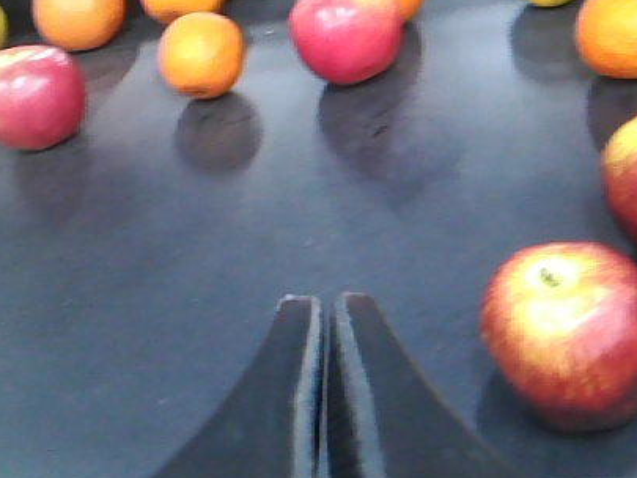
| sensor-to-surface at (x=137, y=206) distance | 597 millimeters |
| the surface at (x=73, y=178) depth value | 651 millimeters |
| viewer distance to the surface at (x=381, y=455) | 77 millimeters |
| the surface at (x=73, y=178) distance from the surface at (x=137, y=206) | 90 millimeters |
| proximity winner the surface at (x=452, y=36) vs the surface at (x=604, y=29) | the surface at (x=604, y=29) |
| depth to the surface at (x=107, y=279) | 534 millimeters |
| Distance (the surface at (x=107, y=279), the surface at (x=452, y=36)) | 384 millimeters |
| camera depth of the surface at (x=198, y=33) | 669 millimeters |
